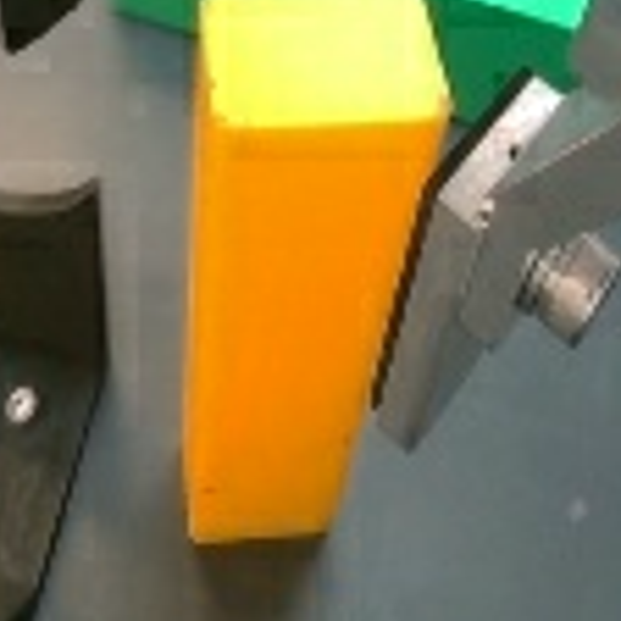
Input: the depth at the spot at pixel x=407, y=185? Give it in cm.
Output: 19.5 cm
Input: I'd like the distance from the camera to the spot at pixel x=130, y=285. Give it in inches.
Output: 13.3 in
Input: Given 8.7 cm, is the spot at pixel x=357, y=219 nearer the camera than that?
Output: No
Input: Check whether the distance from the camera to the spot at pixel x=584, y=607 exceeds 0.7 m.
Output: No
